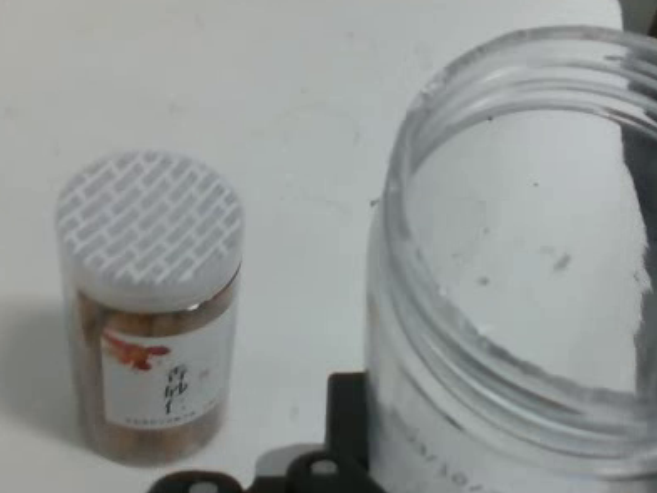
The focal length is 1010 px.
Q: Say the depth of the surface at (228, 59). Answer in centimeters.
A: 60
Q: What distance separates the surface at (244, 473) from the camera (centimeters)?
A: 42
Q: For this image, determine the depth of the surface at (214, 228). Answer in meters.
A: 0.35
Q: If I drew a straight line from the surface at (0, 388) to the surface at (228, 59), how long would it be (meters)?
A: 0.26
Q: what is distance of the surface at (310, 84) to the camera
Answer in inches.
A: 24
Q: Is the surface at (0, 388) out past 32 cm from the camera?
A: yes
